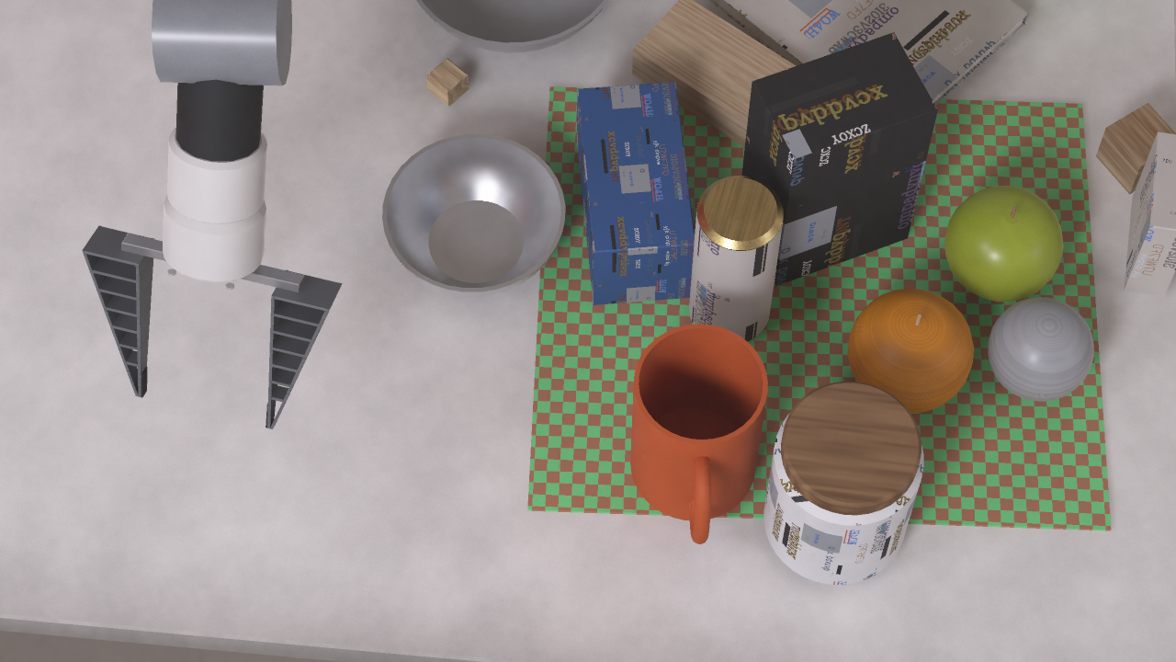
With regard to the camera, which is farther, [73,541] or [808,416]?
[73,541]

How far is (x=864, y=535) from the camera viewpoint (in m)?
1.450

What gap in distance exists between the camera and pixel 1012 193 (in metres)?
1.578

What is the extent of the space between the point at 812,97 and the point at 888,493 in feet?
0.832

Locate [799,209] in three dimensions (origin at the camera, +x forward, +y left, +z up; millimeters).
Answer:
(1538, -133, 77)

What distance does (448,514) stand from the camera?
1548 mm

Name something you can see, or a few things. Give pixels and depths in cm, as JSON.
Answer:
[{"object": "block", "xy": [447, 82], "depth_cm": 167.5}, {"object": "box", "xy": [1154, 222], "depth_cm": 155.0}]

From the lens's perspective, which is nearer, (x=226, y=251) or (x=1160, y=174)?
(x=226, y=251)

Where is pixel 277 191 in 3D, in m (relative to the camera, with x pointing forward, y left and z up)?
(1.658, 0.210, 0.094)

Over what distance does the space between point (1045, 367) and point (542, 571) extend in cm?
34.0

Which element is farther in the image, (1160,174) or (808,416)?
(1160,174)

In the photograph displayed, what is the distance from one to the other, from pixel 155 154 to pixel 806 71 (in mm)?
461

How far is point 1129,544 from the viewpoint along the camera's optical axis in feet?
5.049

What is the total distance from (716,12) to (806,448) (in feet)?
1.363

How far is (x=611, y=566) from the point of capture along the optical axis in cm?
153.2

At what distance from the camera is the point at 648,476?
151.6 cm

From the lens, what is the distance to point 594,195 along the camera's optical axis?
61.83 inches

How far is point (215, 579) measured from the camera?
1.527m
